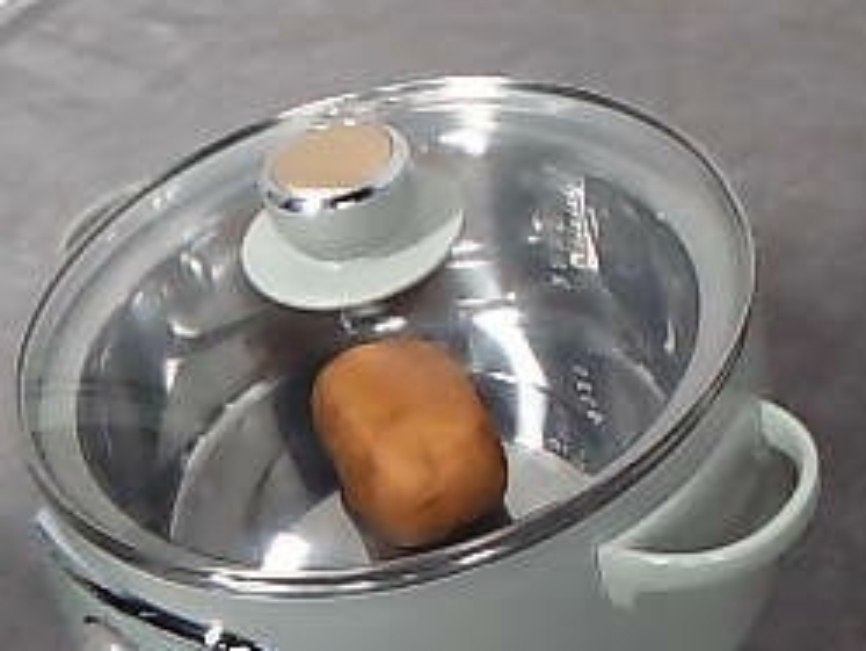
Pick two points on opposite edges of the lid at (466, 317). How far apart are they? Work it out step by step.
True size ≈ 23.7 cm
Opposite edges: (21, 417), (747, 255)
Size in the image = √((747 - 21)² + (417 - 255)²) = 744 px
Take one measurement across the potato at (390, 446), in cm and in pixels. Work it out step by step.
True size ≈ 5.3 cm
Opposite edges: (340, 472), (480, 402)
Size in the image = √((480 - 340)² + (472 - 402)²) = 157 px
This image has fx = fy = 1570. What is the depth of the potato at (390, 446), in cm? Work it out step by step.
Distance = focal length × true size / size in the image = 1570 × 5.3 / 157 = 53.0 cm
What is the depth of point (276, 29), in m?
0.927
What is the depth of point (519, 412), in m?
0.598
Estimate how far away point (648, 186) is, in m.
0.532
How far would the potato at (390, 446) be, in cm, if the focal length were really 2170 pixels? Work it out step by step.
Distance = focal length × true size / size in the image = 2170 × 5.3 / 157 = 73.3 cm
